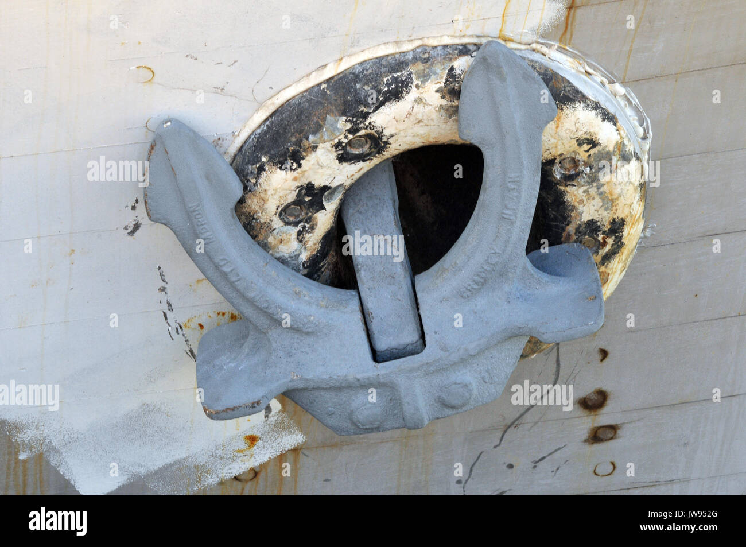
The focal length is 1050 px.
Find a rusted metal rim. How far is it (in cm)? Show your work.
Pixel: (422, 114)
Edge pixels: (230, 147), (645, 150)
Size in the image = sqrt((645 - 230)^2 + (150 - 147)^2) = 415 px
Physical size: about 94.0 cm
Depth = focal length * physical size / size in the image = 1050 * 94.0 / 415 = 237.8 cm
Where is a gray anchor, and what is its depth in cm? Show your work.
Pixel: (391, 307)
Edge pixels: (201, 340), (589, 251)
Size in the image = sqrt((589 - 201)^2 + (340 - 251)^2) = 398 px
Physical size: about 88.9 cm
Depth = focal length * physical size / size in the image = 1050 * 88.9 / 398 = 234.5 cm
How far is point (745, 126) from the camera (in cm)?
258.7
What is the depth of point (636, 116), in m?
2.53
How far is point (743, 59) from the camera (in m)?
2.49
